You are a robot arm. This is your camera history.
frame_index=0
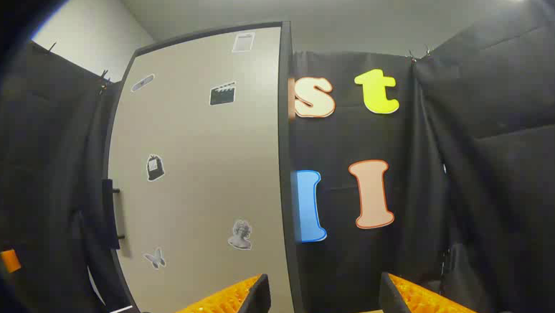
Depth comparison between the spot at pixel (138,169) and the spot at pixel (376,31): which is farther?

The spot at pixel (376,31)

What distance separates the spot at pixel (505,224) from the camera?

~32.2 cm

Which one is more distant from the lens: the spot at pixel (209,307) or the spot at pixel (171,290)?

The spot at pixel (171,290)

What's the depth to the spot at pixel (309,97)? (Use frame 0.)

~93.9 cm

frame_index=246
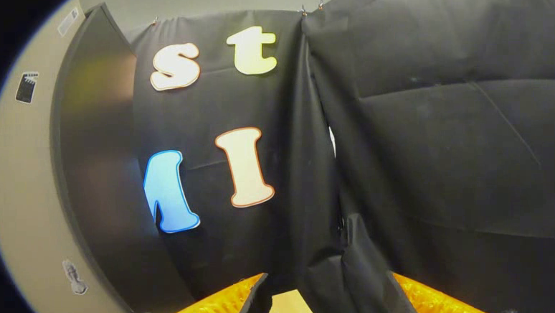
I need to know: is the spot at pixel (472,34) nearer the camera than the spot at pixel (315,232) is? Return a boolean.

True

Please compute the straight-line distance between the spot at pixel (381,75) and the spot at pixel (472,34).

~30.1 cm

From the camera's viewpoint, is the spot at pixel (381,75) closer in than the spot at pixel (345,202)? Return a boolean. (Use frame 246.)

True

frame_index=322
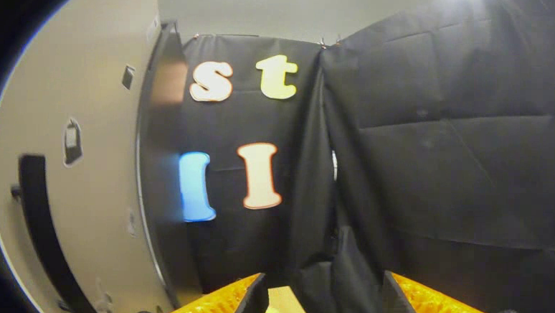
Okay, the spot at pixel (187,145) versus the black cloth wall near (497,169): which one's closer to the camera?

The black cloth wall near (497,169)

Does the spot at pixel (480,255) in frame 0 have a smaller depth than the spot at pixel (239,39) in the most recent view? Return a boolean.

True

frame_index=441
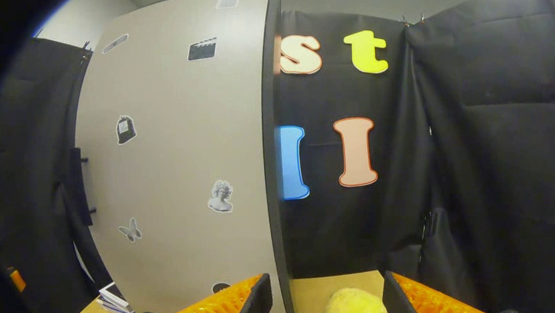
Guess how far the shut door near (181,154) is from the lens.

~34.0 cm

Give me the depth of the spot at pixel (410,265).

~75.9 cm

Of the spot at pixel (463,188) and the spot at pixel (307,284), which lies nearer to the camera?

The spot at pixel (463,188)

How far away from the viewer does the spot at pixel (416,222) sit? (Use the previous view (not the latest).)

~58.8 cm

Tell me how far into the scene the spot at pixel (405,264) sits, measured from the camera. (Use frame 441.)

~77.7 cm

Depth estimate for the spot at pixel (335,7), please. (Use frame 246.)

~72.9 cm

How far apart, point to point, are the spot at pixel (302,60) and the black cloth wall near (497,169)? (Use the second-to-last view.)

~104.3 cm

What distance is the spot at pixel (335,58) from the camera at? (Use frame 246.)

~73.4 cm

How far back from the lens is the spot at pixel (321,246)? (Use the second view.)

~81.2 cm

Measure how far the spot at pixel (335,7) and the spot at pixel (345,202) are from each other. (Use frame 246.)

~89.7 cm

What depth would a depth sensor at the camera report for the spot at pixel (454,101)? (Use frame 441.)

~64.1 cm

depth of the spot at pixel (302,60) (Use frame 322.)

~111.4 cm

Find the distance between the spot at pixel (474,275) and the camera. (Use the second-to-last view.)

~37.4 cm

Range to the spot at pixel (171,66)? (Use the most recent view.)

~32.7 cm

